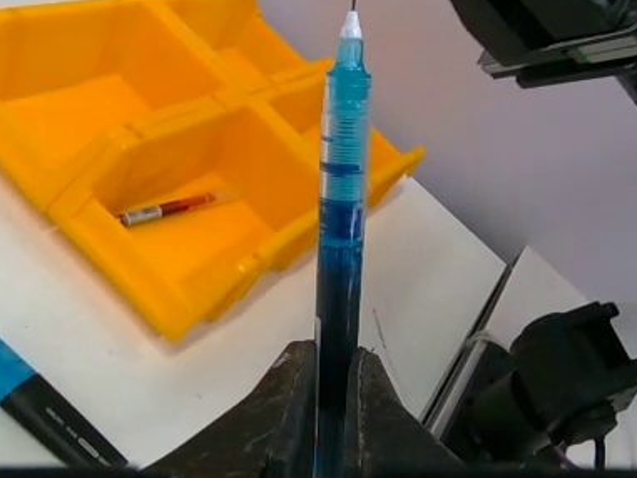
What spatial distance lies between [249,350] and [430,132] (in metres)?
0.391

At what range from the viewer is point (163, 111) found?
1.531 feet

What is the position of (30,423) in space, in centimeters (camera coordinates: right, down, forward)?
(-15.6, 10.0, 35.7)

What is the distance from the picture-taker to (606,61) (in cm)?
18.7

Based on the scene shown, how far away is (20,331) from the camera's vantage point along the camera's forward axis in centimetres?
40.0

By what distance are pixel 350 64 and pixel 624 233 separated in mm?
665

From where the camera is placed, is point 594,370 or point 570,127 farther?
point 570,127

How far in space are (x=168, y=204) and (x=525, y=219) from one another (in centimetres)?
42.5

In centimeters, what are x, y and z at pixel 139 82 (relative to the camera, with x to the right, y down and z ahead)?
(-15.2, -13.2, 58.1)

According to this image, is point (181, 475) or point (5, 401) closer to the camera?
point (181, 475)

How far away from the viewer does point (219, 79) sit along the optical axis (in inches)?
21.01

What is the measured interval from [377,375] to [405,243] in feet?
1.778

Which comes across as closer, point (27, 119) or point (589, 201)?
point (27, 119)

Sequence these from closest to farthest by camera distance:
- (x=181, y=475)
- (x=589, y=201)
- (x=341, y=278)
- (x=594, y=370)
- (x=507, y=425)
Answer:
1. (x=181, y=475)
2. (x=341, y=278)
3. (x=594, y=370)
4. (x=507, y=425)
5. (x=589, y=201)

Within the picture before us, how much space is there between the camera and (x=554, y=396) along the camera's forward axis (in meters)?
0.433

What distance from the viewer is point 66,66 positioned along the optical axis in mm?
528

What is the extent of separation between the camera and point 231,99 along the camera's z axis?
1.704 feet

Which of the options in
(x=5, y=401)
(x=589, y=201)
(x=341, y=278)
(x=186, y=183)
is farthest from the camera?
(x=589, y=201)

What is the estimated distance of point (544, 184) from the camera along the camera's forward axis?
2.368ft

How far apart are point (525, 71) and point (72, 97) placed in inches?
16.82

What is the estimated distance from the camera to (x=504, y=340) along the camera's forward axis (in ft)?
2.041

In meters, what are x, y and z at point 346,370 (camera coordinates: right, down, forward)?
(0.006, 0.028, 0.139)

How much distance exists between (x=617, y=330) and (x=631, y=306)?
2.0 centimetres
